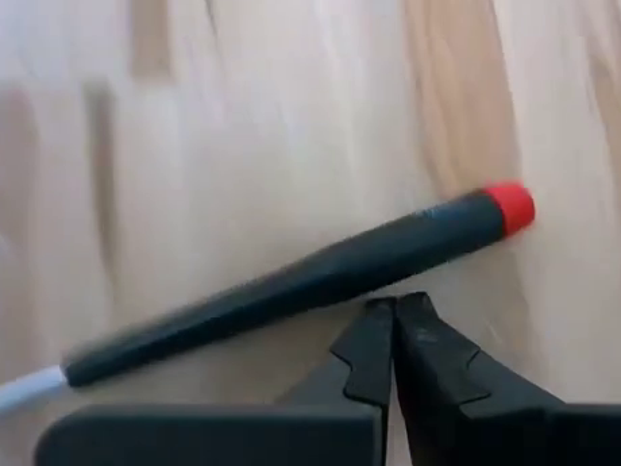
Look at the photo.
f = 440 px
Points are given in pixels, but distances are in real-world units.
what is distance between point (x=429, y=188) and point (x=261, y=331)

About 5.3 cm.

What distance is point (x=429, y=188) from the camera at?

About 10.6 cm.

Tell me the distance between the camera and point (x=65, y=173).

Approximately 10.1 cm.

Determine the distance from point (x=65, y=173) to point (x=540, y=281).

That's roughly 11.4 cm.

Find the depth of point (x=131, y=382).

It's roughly 9.6 cm from the lens.

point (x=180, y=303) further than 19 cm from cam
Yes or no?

no

